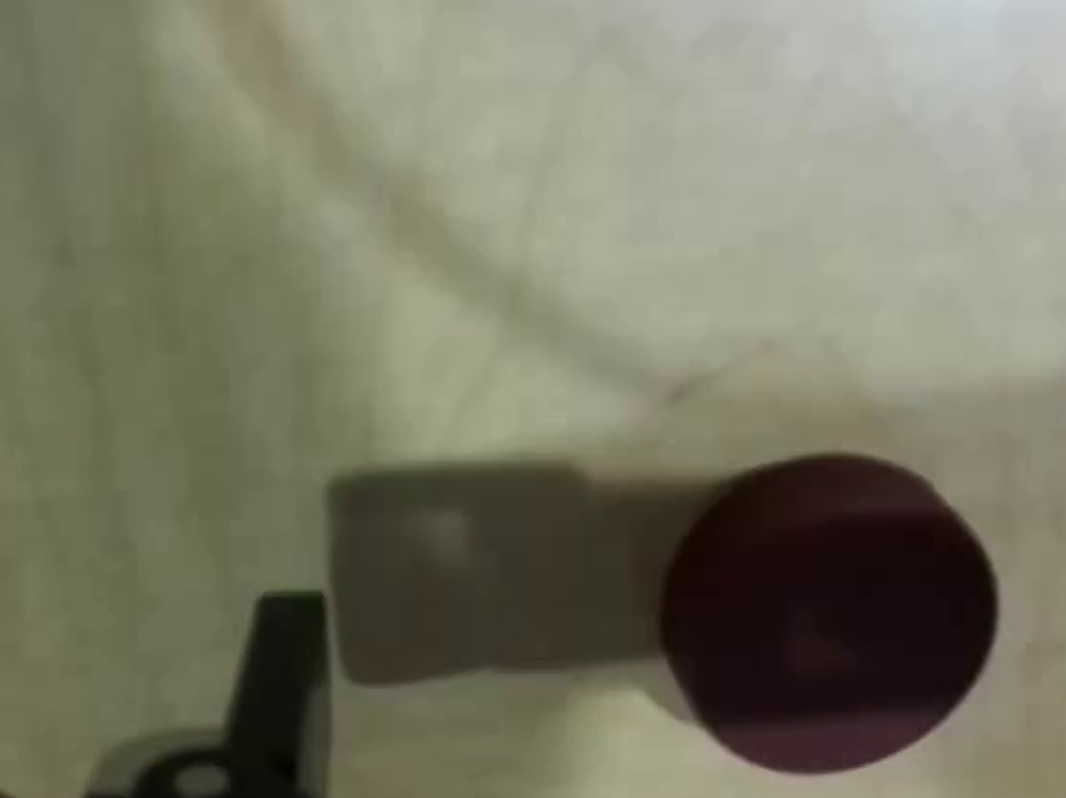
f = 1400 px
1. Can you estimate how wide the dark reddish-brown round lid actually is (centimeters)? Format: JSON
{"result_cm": 3.8}
